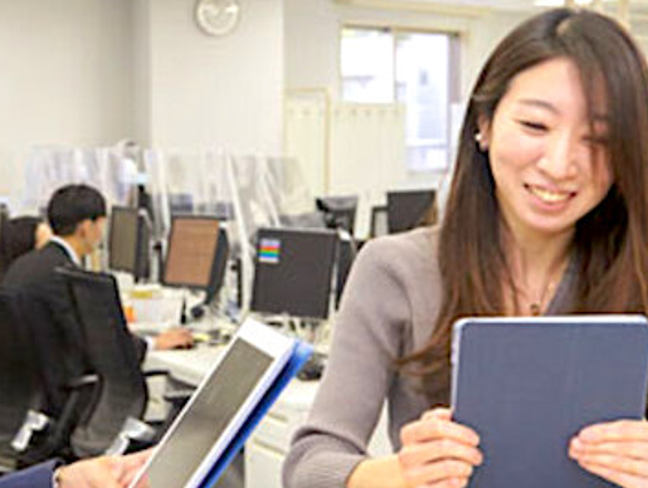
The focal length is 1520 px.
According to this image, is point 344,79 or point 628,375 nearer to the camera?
point 628,375

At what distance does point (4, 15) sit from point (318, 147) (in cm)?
305

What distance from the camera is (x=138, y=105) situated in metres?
13.1

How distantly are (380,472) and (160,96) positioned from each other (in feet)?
36.8

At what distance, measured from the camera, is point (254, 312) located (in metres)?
5.77

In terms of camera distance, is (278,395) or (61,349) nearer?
(278,395)

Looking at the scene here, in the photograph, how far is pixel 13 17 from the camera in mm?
12551

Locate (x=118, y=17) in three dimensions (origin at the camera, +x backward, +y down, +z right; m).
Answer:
(-13.21, -1.99, -1.80)

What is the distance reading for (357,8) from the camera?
1503cm

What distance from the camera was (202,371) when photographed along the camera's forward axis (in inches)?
204

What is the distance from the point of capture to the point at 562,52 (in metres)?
1.97

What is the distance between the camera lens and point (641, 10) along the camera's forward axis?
46.5 ft

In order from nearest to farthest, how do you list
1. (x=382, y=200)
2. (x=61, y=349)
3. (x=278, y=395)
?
(x=278, y=395) → (x=61, y=349) → (x=382, y=200)

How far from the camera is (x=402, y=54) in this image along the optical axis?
1578 cm

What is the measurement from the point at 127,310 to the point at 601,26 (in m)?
4.75

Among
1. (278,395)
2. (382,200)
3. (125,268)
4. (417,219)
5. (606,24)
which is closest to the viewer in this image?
(278,395)

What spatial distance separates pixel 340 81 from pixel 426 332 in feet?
43.5

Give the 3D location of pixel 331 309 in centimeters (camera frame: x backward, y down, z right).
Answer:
(-556, 24, 3)

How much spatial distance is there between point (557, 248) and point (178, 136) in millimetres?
10983

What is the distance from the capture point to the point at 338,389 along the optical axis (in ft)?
6.71

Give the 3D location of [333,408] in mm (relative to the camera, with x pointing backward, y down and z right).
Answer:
(-2040, 220, 12)

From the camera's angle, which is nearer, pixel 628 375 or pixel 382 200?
pixel 628 375

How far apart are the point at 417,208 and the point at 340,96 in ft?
21.1
